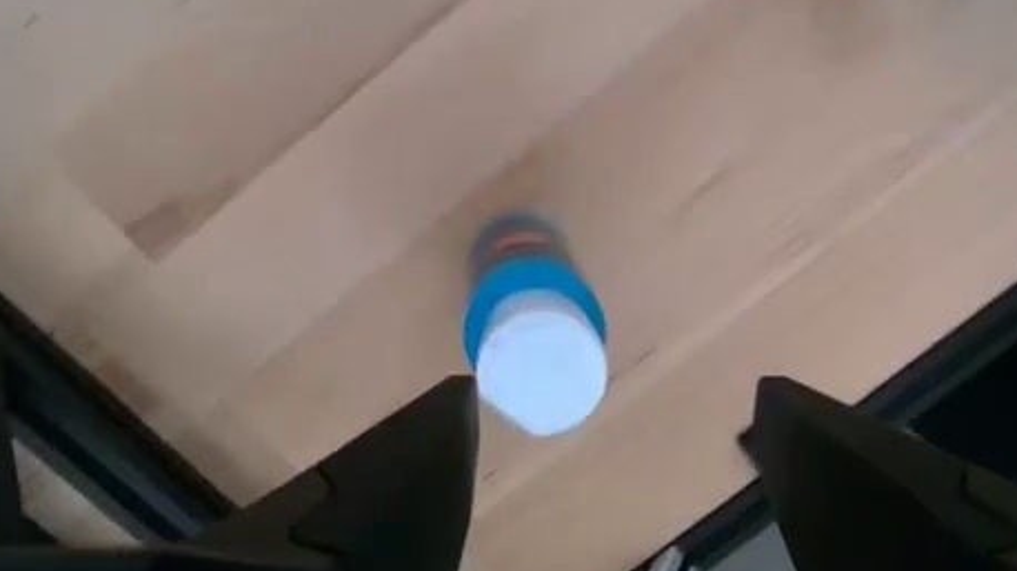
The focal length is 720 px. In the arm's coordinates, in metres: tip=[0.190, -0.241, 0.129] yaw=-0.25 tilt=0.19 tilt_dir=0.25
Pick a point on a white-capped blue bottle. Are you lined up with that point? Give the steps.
White-capped blue bottle: pixel (534, 327)
Spot straight below the gripper: (577, 336)
Offset right in the picture: about -0.009 m
Offset up in the picture: about 0.002 m
Picture right, in the arm's axes = (cos(yaw), sin(yaw)) = (cos(-0.25), sin(-0.25)) = (0.969, -0.247)
Picture up, in the arm's axes = (-sin(yaw), cos(yaw)) = (0.247, 0.969)
Move = offset right * picture right + offset up * picture up = -0.009 * (0.969, -0.247) + 0.002 * (0.247, 0.969) = (-0.008, 0.004) m
New position = tip + move = (0.190, -0.241) + (-0.008, 0.004) = (0.182, -0.237) m
Distance to move = sqrt((-0.008)^2 + 0.004^2) = 0.009 m
Lined up (within 0.02 m)? 0.009 < 0.02, so yes
